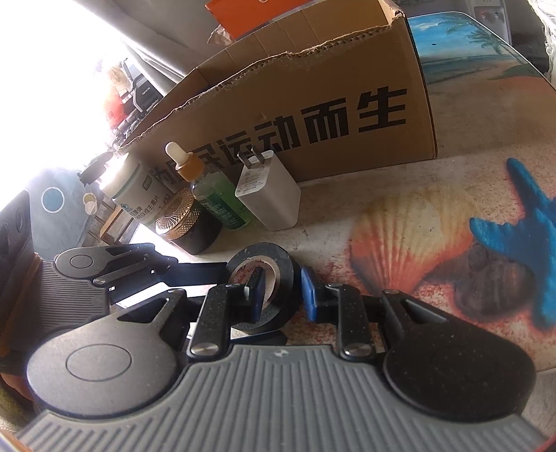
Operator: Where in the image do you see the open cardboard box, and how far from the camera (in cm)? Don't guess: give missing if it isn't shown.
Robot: column 313, row 115, 17.0 centimeters
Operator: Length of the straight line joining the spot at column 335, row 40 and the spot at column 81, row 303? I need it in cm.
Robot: My estimate is 20.7 centimeters.
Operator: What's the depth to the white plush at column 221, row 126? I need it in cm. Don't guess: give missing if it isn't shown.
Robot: missing
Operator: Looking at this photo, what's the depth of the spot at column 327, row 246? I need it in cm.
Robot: Around 18.2 centimeters.
